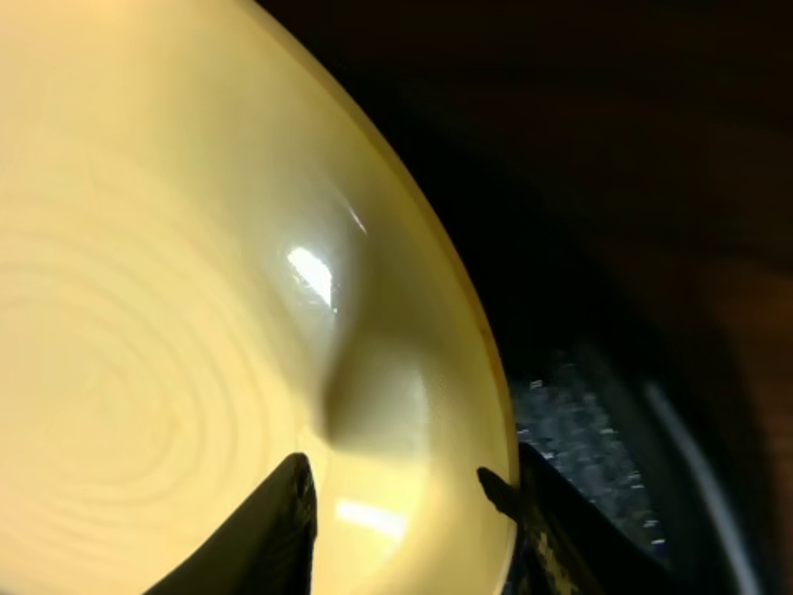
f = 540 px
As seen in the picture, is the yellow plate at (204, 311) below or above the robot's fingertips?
above
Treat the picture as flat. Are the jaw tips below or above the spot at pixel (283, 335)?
below
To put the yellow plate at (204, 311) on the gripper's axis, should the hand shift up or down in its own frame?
up
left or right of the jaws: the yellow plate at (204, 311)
left
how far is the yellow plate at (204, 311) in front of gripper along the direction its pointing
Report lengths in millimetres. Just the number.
19
